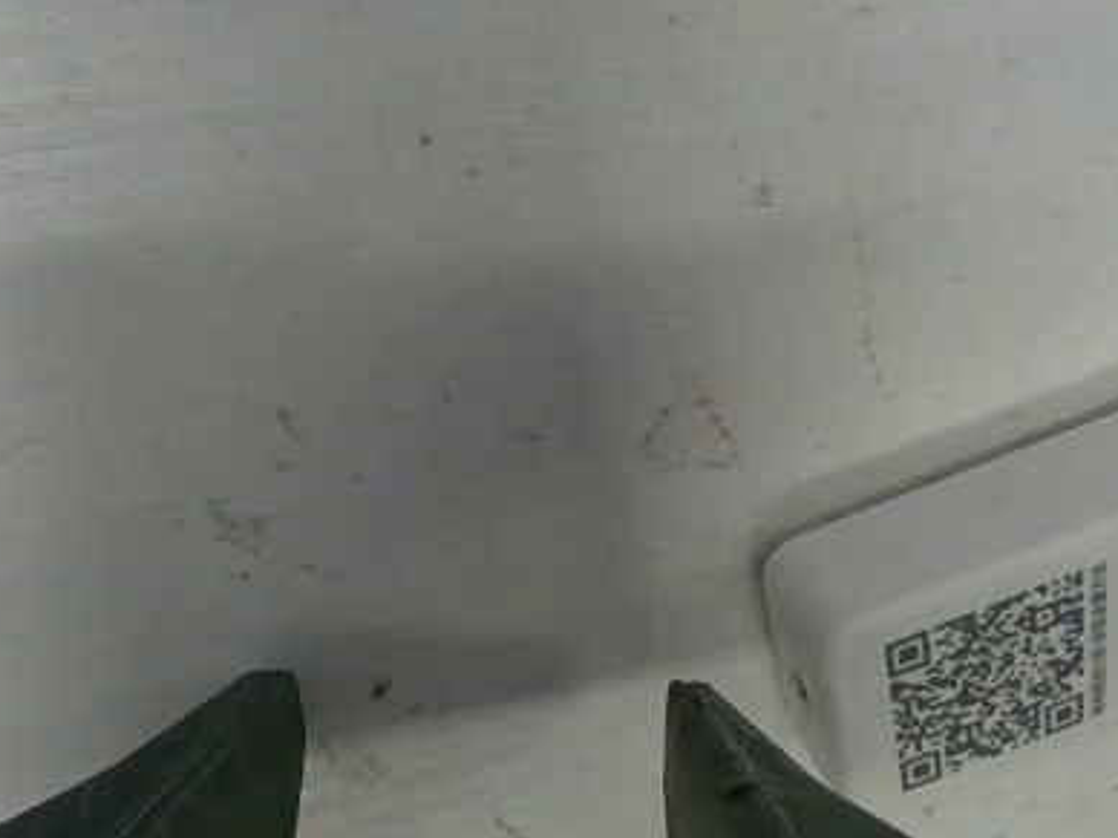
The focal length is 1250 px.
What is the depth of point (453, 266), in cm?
12.9
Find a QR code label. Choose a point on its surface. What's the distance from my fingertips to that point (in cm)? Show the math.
Where the fingertips would meet: at (480, 698), depth ≈ 14.9 cm
QR code label: at (992, 678), depth ≈ 15.0 cm
Ahead = object depth − fingertip depth = 15.0 − 14.9 = 0.1 cm
Right of the fingertips ≈ 6.2 cm
Down from the fingertips ≈ -0.2 cm
Distance = √(ahead² + right² + down²) = √(0.1² + 6.2² + (-0.2)²) = 6.2 cm
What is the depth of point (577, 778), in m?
0.172
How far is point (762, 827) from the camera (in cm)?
9.5
